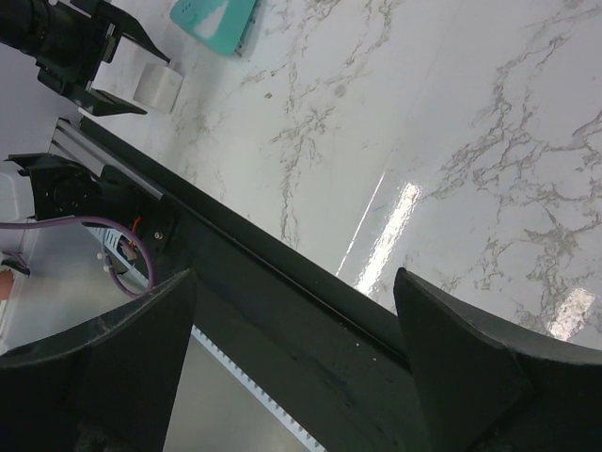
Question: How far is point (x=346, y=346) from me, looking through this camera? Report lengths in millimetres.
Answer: 350

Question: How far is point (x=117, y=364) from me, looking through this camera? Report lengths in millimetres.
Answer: 84

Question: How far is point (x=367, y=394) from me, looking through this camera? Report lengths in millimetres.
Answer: 335

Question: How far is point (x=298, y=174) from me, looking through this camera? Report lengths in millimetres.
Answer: 395

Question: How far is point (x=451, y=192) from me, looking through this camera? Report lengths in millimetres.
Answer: 311

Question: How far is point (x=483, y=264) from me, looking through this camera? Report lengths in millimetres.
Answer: 293

